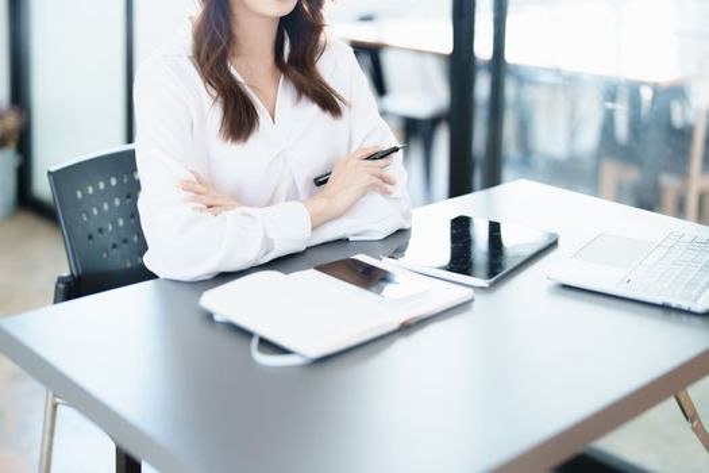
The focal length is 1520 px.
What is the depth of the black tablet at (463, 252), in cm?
295.6
